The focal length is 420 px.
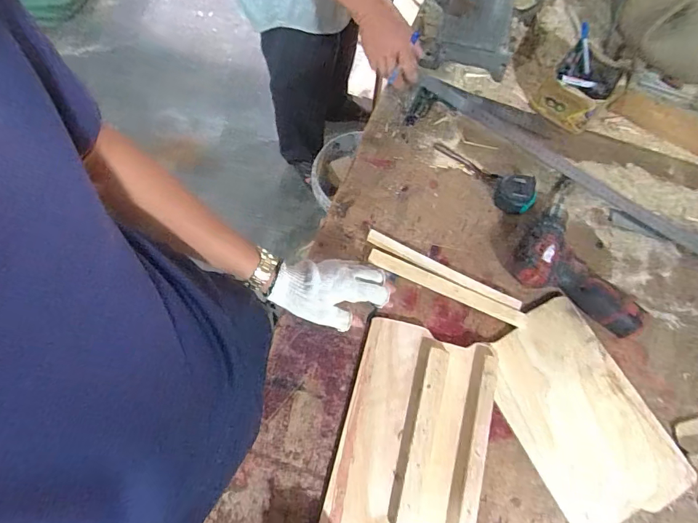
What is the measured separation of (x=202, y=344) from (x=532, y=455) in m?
0.460

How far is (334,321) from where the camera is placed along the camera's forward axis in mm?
547

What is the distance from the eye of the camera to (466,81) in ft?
2.506

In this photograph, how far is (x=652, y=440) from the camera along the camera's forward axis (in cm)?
55.5

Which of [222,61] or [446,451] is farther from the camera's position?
[222,61]

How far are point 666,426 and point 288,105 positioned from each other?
3.862 feet

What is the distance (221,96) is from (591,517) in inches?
66.27

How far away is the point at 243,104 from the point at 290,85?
1.603 ft

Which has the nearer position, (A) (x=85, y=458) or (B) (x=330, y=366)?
(A) (x=85, y=458)

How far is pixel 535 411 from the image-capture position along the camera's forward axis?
1.876 feet

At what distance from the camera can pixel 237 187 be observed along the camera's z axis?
61.38 inches

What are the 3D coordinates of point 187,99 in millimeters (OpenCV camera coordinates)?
(-644, -647, 1659)

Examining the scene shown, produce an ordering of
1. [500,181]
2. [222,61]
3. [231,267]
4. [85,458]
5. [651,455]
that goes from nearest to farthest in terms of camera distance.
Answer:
[85,458]
[231,267]
[651,455]
[500,181]
[222,61]

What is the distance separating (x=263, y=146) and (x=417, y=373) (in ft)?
3.961

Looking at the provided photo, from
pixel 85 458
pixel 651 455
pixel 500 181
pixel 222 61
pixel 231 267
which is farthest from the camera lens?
pixel 222 61

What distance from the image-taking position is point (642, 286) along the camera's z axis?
0.639 metres

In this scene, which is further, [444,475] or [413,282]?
[413,282]

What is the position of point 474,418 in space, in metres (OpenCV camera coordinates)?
(0.165, 0.207, 0.549)

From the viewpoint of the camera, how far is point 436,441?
0.550m

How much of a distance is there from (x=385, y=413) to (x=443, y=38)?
2.116 ft

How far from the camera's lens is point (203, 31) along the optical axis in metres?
1.754

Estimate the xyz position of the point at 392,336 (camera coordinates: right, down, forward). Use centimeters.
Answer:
(6.3, 10.8, 60.1)

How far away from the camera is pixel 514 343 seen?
595 mm
